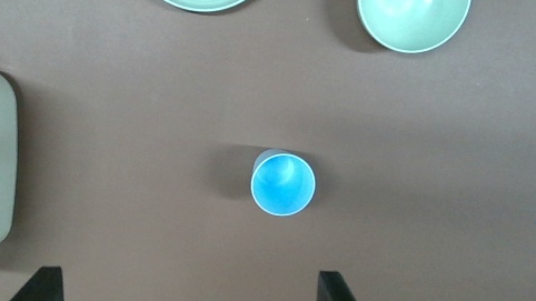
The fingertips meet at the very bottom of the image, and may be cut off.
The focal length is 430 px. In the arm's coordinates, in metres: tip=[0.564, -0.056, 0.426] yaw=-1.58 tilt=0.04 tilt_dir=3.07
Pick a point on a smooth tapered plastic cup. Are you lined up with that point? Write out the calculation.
Smooth tapered plastic cup: at (283, 177)
Where the gripper would land: (211, 137)
Gap right in the image ~ 0.096 m
Gap up in the image ~ -0.054 m
Image right, in the arm's axes = (cos(yaw), sin(yaw)) = (cos(-1.58), sin(-1.58)) = (-0.009, -1.000)
Image up, in the arm's axes = (-sin(yaw), cos(yaw)) = (1.000, -0.009)
Move = gap right * image right + gap up * image up = 0.096 * (-0.009, -1.000) + (-0.054) * (1.000, -0.009) = (-0.055, -0.096) m
Target = tip + move = (0.564, -0.056) + (-0.055, -0.096) = (0.509, -0.152) m
Length of the move = sqrt((-0.055)**2 + (-0.096)**2) = 0.111 m
Lined up (within 0.02 m)? 0.111 >= 0.02, so no
